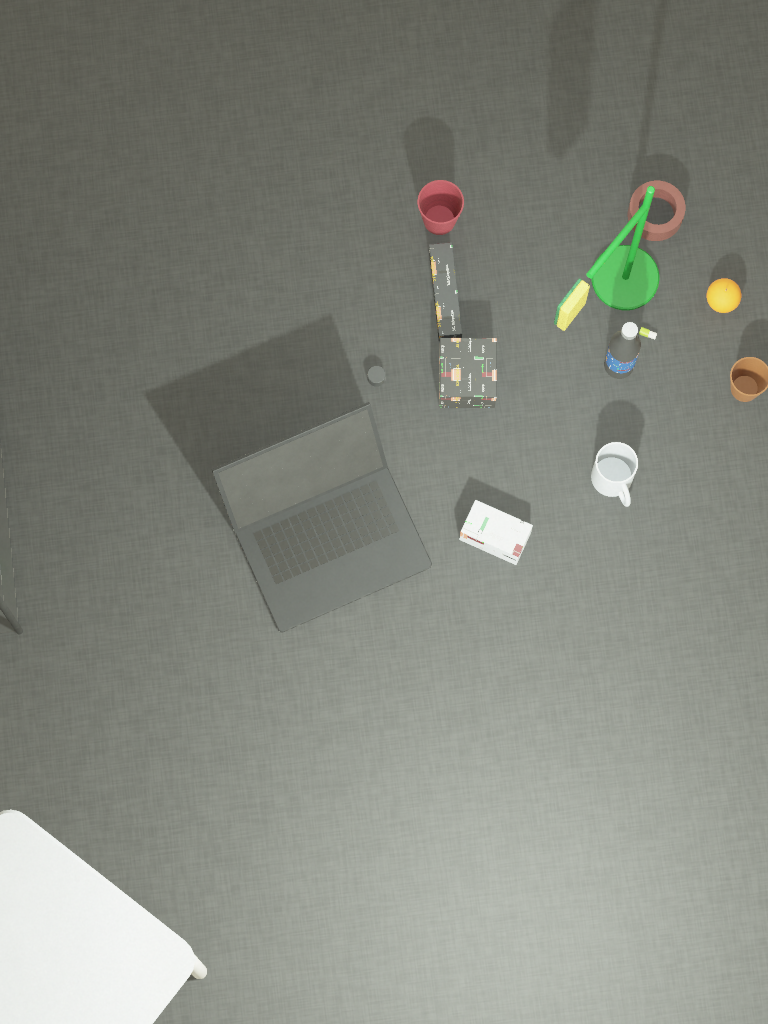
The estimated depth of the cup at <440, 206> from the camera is 5.4 meters.
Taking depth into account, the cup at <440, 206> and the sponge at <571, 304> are 0.6 meters apart.
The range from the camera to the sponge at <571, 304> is 4.9 meters.
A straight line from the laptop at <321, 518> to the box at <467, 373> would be 0.4 meters long.
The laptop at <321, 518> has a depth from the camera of 5.2 meters.
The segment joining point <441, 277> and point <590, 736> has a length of 1.0 meters.
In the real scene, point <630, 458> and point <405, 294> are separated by 0.6 meters, point to point.
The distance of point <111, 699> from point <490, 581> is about 0.8 meters.
